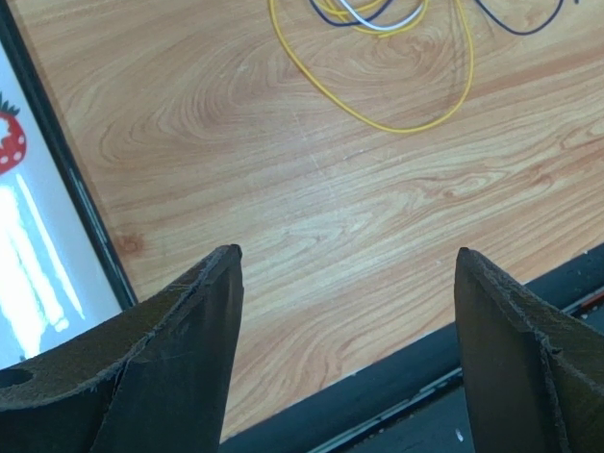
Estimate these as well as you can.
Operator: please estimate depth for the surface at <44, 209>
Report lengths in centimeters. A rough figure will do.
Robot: Roughly 30 cm.
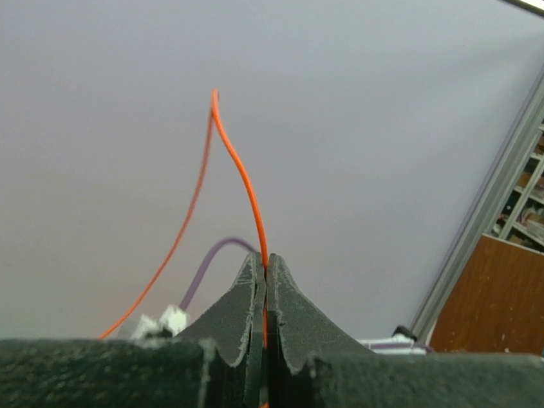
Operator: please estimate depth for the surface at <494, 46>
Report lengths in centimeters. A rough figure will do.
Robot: Roughly 72 cm.
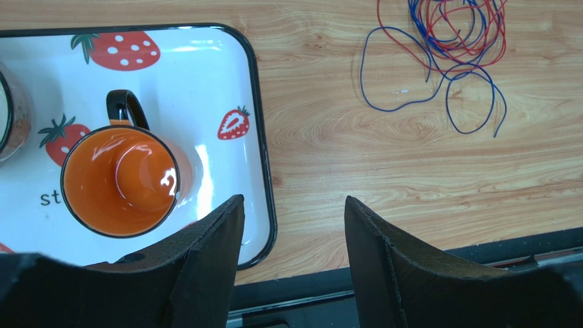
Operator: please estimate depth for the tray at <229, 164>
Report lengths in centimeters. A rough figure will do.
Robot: Roughly 33 cm.
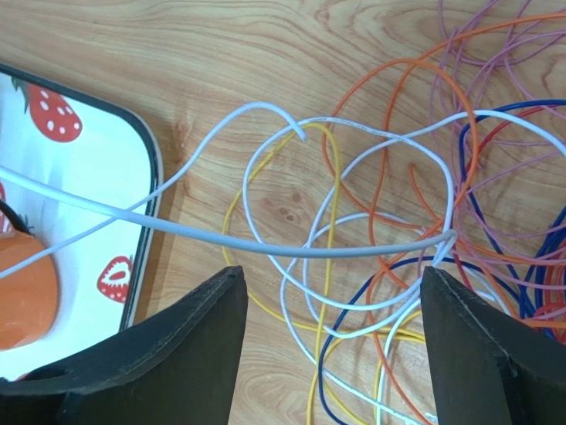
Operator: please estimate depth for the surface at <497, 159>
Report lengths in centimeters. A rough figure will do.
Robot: Roughly 20 cm.
